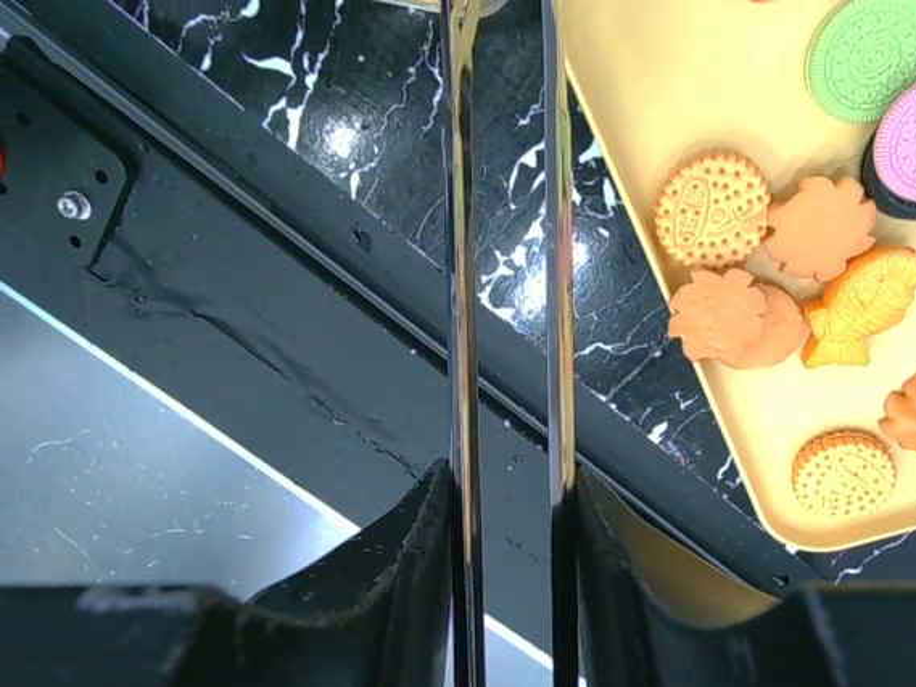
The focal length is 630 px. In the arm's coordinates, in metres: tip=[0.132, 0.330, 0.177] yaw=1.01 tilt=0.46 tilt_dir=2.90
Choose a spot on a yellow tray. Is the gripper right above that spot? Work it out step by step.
Yellow tray: pixel (678, 79)
Where the gripper would land: (572, 286)
Error right in the image ≈ 0.041 m
Error up in the image ≈ 0.087 m
Image right, in the arm's axes = (cos(yaw), sin(yaw)) = (cos(1.01), sin(1.01)) = (0.532, 0.847)
Image up, in the arm's axes = (-sin(yaw), cos(yaw)) = (-0.847, 0.532)
Move = error right × image right + error up × image up = 0.041 × (0.532, 0.847) + 0.087 × (-0.847, 0.532) = (-0.052, 0.081) m
Target = tip + move = (0.132, 0.330) + (-0.052, 0.081) = (0.080, 0.411) m
Length of the move = √((-0.052)² + 0.081²) = 0.096 m
Lined up (within 0.02 m)? 0.096 ≥ 0.02, so no
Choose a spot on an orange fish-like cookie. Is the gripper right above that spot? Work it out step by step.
Orange fish-like cookie: pixel (866, 298)
Where the gripper would land: (572, 286)
Error right in the image ≈ 0.124 m
Error up in the image ≈ 0.004 m
Image right, in the arm's axes = (cos(yaw), sin(yaw)) = (cos(1.01), sin(1.01)) = (0.532, 0.847)
Image up, in the arm's axes = (-sin(yaw), cos(yaw)) = (-0.847, 0.532)
Move = error right × image right + error up × image up = 0.124 × (0.532, 0.847) + 0.004 × (-0.847, 0.532) = (0.063, 0.107) m
Target = tip + move = (0.132, 0.330) + (0.063, 0.107) = (0.195, 0.437) m
Length of the move = √(0.063² + 0.107²) = 0.124 m
Lined up (within 0.02 m)? 0.124 ≥ 0.02, so no
